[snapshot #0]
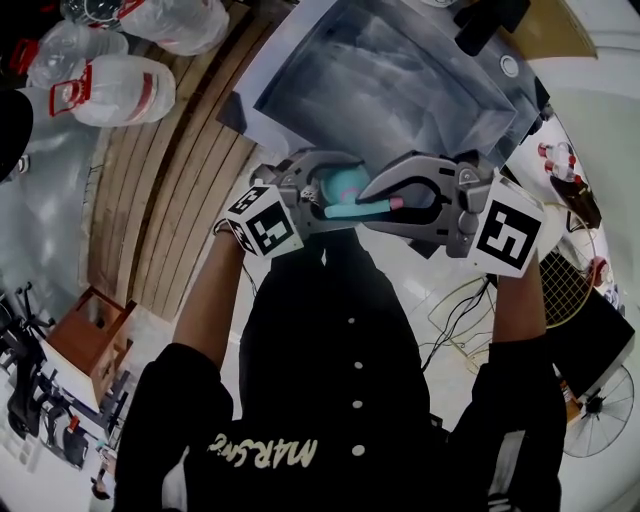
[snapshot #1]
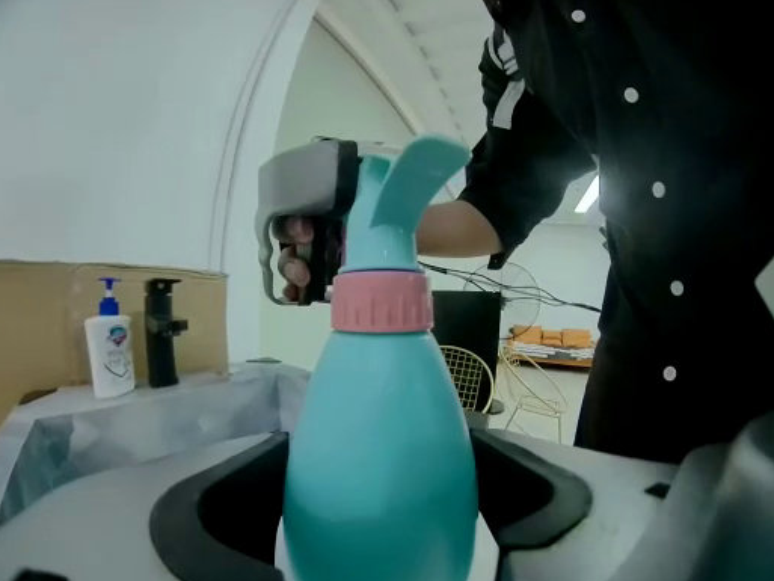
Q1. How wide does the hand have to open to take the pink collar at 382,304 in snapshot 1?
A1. 22 mm

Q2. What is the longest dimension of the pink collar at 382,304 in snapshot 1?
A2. 37 mm

